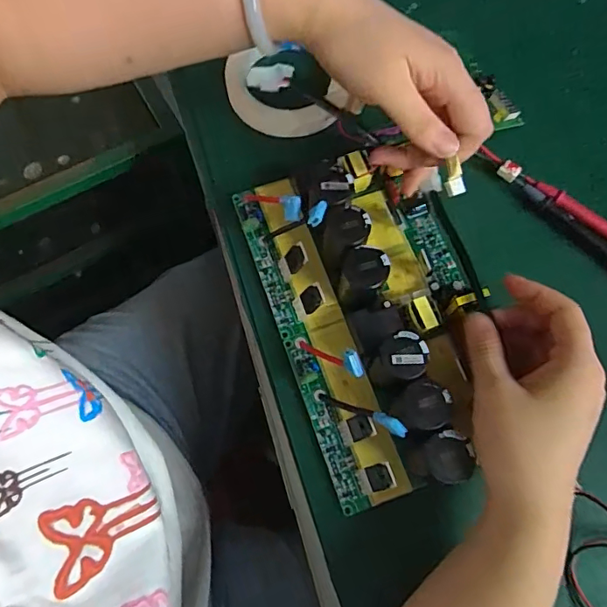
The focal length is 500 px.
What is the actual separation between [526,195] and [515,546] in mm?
256

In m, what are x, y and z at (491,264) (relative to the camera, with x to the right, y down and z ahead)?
(0.153, -0.032, 0.407)

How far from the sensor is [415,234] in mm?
375

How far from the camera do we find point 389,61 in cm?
27.0

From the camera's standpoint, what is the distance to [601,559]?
305 millimetres

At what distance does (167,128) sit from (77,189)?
0.12 meters

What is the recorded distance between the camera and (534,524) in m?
0.24

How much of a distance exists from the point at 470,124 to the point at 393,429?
184 millimetres

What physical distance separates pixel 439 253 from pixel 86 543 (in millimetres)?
289

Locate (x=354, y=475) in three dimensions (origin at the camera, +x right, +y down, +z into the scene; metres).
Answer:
(0.033, 0.111, 0.323)

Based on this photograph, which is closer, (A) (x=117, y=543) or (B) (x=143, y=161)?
(A) (x=117, y=543)

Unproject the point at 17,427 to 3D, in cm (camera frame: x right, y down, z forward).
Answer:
(-13.2, 5.7, 23.1)

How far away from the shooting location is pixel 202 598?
0.42 metres

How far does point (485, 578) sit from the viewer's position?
24.5 cm

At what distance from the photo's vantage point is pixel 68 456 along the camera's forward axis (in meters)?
0.25

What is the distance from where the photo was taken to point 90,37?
27.4 centimetres

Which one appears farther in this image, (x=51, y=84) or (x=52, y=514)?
(x=51, y=84)

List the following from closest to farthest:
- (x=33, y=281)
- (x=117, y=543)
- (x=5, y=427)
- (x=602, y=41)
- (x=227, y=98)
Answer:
(x=5, y=427) → (x=117, y=543) → (x=227, y=98) → (x=602, y=41) → (x=33, y=281)

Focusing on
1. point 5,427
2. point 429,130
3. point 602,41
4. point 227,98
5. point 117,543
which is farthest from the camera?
point 602,41

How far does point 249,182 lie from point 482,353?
226 mm

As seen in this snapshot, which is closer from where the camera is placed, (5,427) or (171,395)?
(5,427)

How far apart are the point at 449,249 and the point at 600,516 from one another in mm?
200

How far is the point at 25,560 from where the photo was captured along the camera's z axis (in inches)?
8.93
